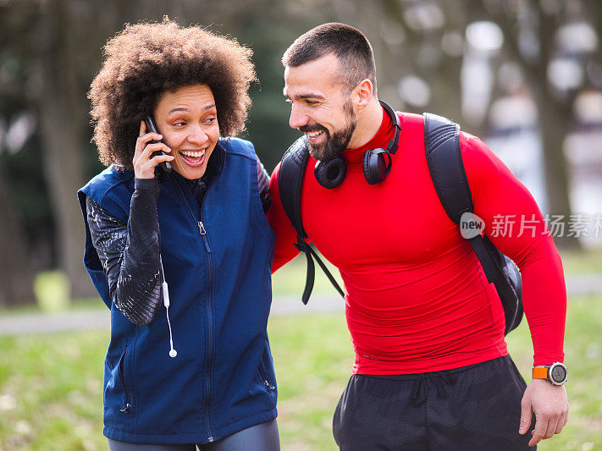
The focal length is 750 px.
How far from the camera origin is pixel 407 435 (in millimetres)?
3401

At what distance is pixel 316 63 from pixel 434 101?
1377 cm

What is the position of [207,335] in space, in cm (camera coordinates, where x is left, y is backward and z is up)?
(39, -318, -46)

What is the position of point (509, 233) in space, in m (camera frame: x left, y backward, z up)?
(-0.92, -3.30, -0.03)

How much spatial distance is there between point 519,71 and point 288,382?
43.8ft

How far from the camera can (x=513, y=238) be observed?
10.8 feet

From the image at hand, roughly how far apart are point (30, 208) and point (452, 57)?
22678 mm

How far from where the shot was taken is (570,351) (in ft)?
27.3

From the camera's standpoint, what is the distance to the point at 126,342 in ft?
10.7

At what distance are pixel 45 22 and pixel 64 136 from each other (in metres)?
2.33

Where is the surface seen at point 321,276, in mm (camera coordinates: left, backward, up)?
(-489, -18074, -1221)

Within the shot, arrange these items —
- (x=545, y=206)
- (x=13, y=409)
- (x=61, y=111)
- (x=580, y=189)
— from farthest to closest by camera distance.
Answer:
(x=580, y=189), (x=545, y=206), (x=61, y=111), (x=13, y=409)

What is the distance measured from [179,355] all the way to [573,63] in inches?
808

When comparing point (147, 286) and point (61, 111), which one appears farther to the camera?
point (61, 111)

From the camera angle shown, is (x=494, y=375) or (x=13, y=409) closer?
(x=494, y=375)

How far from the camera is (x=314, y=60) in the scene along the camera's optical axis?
3.43 metres

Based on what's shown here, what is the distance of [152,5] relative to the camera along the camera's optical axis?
13.0 metres

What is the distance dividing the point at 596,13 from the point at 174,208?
1343 centimetres

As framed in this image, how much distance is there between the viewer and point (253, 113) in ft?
100

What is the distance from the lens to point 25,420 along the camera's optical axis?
7420mm

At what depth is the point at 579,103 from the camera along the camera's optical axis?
20.7 m

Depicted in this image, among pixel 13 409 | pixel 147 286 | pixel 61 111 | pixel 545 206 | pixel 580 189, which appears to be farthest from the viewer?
pixel 580 189

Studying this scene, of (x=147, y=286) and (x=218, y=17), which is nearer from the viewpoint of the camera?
(x=147, y=286)
